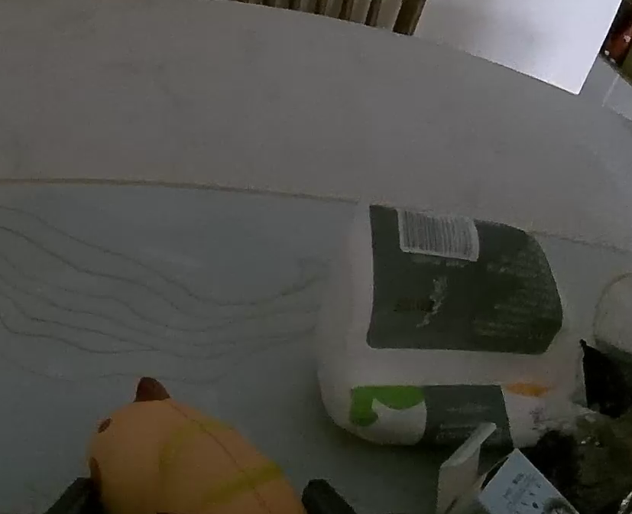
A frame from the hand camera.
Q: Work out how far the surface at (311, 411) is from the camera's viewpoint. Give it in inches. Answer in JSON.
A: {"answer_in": 8.2}
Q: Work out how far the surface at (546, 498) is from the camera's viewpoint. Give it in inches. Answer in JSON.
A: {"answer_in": 6.8}
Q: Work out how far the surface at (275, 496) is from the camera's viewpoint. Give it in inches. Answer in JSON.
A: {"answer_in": 4.7}
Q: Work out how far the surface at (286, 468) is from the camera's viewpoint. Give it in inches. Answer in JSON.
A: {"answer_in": 7.4}
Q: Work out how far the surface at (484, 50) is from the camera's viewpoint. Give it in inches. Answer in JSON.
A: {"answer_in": 50.4}
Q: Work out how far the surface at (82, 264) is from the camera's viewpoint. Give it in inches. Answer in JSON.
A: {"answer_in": 9.0}
